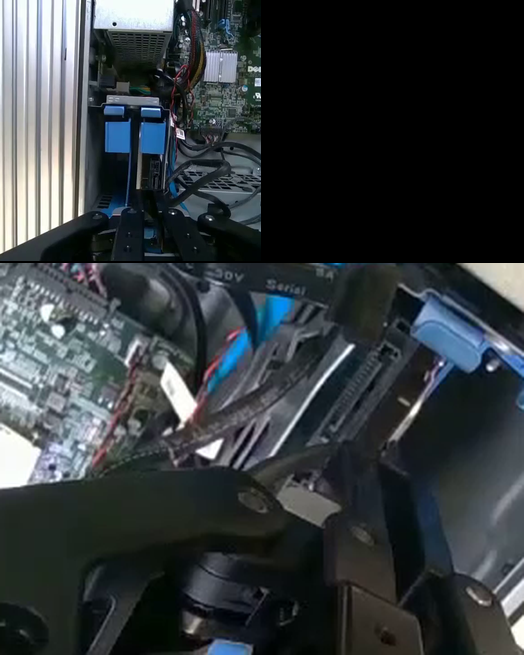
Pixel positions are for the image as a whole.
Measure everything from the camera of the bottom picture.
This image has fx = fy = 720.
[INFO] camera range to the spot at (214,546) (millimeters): 102
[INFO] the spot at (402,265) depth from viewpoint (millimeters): 156
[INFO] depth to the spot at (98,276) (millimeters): 290
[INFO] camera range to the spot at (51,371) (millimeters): 313
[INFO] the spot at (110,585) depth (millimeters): 93
